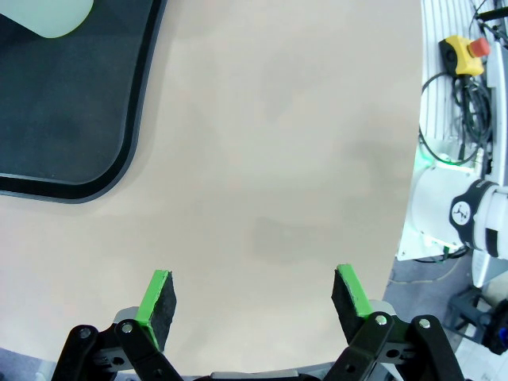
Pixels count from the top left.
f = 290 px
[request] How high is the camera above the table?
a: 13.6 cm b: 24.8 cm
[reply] b
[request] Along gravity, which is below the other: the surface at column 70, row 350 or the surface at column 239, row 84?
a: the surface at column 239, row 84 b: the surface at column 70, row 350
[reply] a
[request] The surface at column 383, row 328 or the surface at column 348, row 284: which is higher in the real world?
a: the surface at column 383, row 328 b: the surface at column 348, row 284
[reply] a
